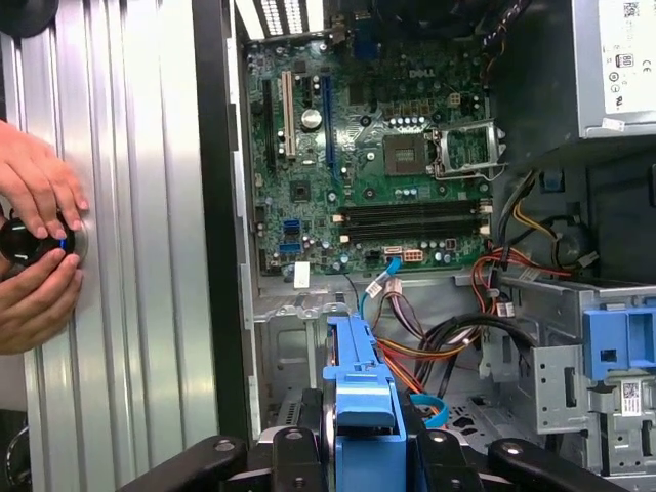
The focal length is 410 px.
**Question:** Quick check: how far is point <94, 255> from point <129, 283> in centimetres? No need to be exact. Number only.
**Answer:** 5

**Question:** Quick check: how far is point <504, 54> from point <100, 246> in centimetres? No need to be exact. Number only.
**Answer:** 46

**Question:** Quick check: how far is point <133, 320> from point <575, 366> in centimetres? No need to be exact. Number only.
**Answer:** 42

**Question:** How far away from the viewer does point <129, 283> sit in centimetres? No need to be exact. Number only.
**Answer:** 44

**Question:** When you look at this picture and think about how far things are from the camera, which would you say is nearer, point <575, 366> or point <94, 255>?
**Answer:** point <575, 366>

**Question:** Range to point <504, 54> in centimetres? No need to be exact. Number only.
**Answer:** 38

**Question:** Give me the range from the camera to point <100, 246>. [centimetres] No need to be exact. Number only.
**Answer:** 44

